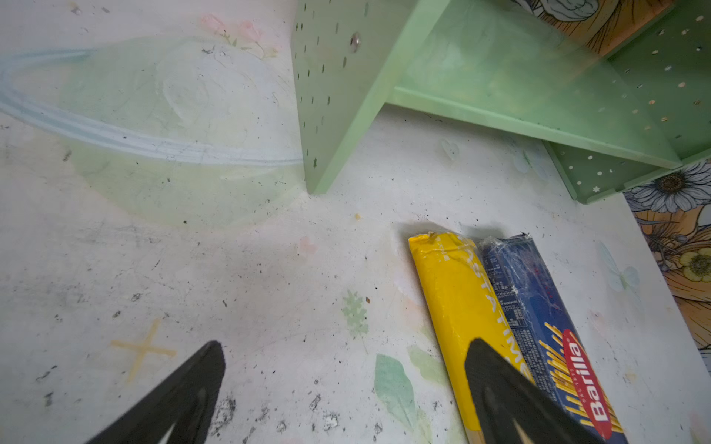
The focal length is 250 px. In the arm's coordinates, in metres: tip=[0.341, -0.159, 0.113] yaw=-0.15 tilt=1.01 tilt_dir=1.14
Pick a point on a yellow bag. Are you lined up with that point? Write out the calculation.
Yellow bag: pixel (454, 300)
Spot straight below the gripper: (286, 357)
Gap right in the image ≈ 0.136 m
Gap up in the image ≈ 0.040 m
Image right, in the arm's axes = (cos(yaw), sin(yaw)) = (cos(-0.15), sin(-0.15)) = (0.989, -0.149)
Image up, in the arm's axes = (-sin(yaw), cos(yaw)) = (0.149, 0.989)
Move = gap right · image right + gap up · image up = 0.136 · (0.989, -0.149) + 0.040 · (0.149, 0.989) = (0.140, 0.019) m
Goal = tip + move = (0.341, -0.159) + (0.140, 0.019) = (0.481, -0.140) m
Length of the move = √(0.140² + 0.019²) = 0.141 m
Lined up (within 0.02 m)? 0.141 ≥ 0.02, so no
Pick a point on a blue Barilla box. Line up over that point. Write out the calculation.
Blue Barilla box: pixel (539, 319)
Spot straight below the gripper: (286, 357)
Gap right in the image ≈ 0.232 m
Gap up in the image ≈ 0.027 m
Image right, in the arm's axes = (cos(yaw), sin(yaw)) = (cos(-0.15), sin(-0.15)) = (0.989, -0.149)
Image up, in the arm's axes = (-sin(yaw), cos(yaw)) = (0.149, 0.989)
Move = gap right · image right + gap up · image up = 0.232 · (0.989, -0.149) + 0.027 · (0.149, 0.989) = (0.233, -0.008) m
Goal = tip + move = (0.341, -0.159) + (0.233, -0.008) = (0.574, -0.167) m
Length of the move = √(0.233² + (-0.008)²) = 0.233 m
Lined up already (within 0.02 m)? 0.233 ≥ 0.02, so no
